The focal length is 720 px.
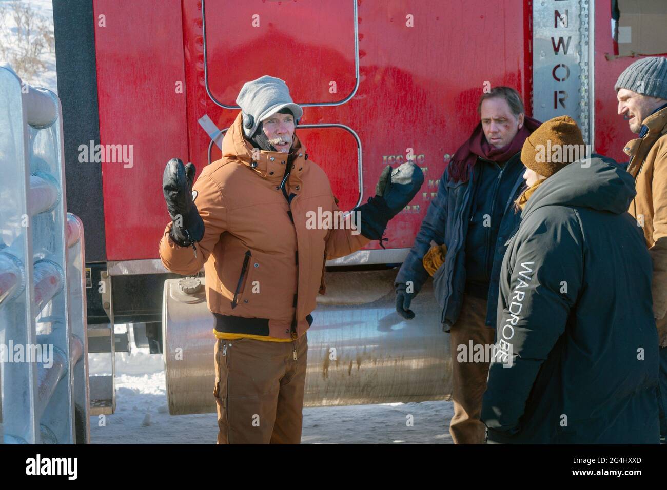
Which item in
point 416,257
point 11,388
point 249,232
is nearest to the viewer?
point 11,388

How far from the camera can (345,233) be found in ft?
10.2

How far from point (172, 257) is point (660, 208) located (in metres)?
1.86

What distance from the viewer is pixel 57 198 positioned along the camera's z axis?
1.97 meters

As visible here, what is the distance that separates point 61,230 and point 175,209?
1.83 ft

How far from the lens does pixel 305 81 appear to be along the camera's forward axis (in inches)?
144

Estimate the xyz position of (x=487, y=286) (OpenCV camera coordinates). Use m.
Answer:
(0.74, 0.20, 3.46)

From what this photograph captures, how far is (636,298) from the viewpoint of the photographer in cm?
219

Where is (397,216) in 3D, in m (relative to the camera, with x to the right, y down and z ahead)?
(0.34, -0.15, 3.83)

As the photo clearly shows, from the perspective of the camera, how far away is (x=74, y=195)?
3.65 metres

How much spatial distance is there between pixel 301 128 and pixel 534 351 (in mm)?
1963

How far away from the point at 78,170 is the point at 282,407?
5.35 feet

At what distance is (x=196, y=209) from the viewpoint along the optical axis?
2629 millimetres

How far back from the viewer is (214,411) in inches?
155

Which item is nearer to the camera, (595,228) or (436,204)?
(595,228)

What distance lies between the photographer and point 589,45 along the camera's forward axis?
12.4ft

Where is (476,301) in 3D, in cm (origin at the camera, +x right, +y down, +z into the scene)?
(69, 27, 347)

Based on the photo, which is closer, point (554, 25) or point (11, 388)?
point (11, 388)

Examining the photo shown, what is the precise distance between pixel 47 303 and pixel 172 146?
1.83 metres

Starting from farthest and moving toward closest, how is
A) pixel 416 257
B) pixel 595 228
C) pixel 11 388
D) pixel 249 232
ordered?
pixel 416 257, pixel 249 232, pixel 595 228, pixel 11 388

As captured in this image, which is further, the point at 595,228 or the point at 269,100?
the point at 269,100

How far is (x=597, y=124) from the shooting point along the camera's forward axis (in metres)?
3.82

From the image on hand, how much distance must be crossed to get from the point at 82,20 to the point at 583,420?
2.95 meters
